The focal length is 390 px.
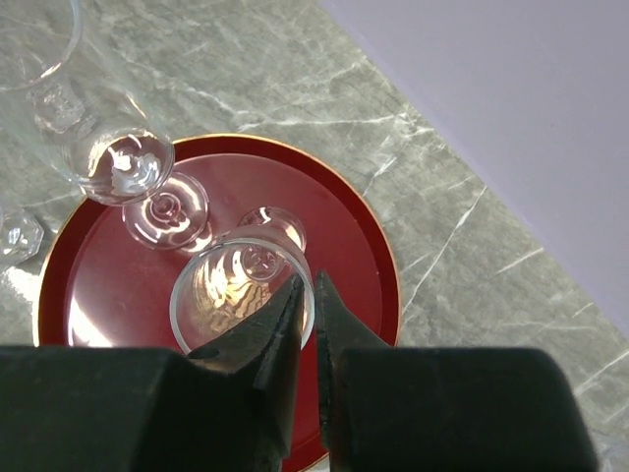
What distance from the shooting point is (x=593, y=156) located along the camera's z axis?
0.425 meters

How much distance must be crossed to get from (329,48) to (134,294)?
31.3 cm

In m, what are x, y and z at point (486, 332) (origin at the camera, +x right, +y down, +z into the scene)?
(0.168, 0.101, 0.392)

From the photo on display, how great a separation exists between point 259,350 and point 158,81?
365 millimetres

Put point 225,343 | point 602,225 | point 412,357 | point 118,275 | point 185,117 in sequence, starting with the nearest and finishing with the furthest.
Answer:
1. point 412,357
2. point 225,343
3. point 118,275
4. point 185,117
5. point 602,225

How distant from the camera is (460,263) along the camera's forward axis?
39.9cm

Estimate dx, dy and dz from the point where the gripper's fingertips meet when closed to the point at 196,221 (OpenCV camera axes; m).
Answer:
(-0.109, -0.030, 0.201)

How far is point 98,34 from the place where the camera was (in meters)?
0.369

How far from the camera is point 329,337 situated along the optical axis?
84 millimetres

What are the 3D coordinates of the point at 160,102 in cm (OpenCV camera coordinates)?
(-15.5, -12.6, 37.0)

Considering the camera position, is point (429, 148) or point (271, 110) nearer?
point (271, 110)

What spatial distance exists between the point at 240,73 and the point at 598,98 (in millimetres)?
384

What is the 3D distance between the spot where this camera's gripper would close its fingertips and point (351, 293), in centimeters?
22.6

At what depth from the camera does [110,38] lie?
0.371m

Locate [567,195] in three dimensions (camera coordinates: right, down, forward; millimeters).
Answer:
(272, -43, 424)

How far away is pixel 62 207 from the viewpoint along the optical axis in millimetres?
339

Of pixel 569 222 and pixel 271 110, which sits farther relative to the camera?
pixel 569 222

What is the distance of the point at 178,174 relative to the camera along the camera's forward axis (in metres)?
0.356

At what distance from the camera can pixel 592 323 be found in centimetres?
41.6

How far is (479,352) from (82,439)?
0.033m

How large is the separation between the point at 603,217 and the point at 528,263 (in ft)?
0.348

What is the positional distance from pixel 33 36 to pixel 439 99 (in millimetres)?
366

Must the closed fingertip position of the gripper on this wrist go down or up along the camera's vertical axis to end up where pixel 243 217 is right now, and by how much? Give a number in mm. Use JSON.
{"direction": "up", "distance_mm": 34}

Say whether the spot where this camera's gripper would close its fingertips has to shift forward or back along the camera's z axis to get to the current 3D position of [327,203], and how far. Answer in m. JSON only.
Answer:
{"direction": "forward", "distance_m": 0.230}

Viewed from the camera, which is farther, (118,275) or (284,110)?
(284,110)

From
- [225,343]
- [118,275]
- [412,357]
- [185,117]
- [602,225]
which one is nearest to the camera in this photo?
[412,357]

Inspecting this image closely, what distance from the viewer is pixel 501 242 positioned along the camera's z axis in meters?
0.412
